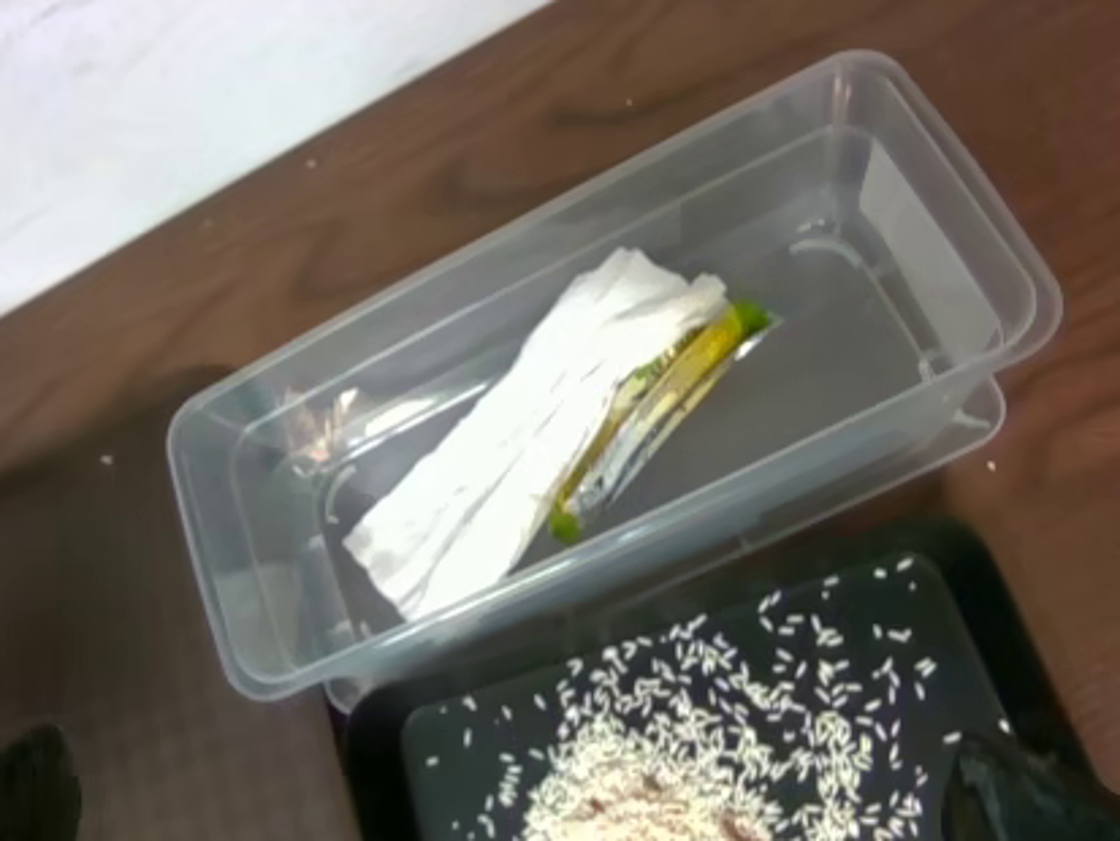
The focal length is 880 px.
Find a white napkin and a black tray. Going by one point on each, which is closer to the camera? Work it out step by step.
White napkin: at (437, 541), depth ≈ 40.8 cm
Black tray: at (945, 600), depth ≈ 35.6 cm
Depths: 35.6 < 40.8
Closer to the camera: black tray
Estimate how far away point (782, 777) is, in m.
0.357
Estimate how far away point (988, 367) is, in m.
0.280
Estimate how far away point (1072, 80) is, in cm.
39.6
